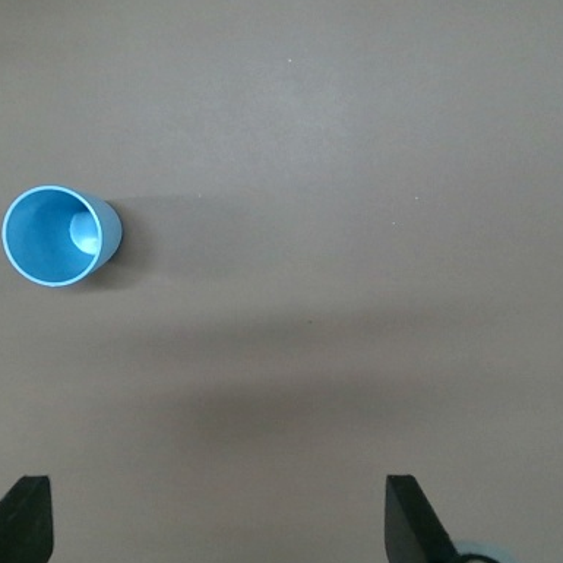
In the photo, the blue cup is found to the left of the gripper.
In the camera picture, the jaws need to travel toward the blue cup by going up.
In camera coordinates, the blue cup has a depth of 522 mm.
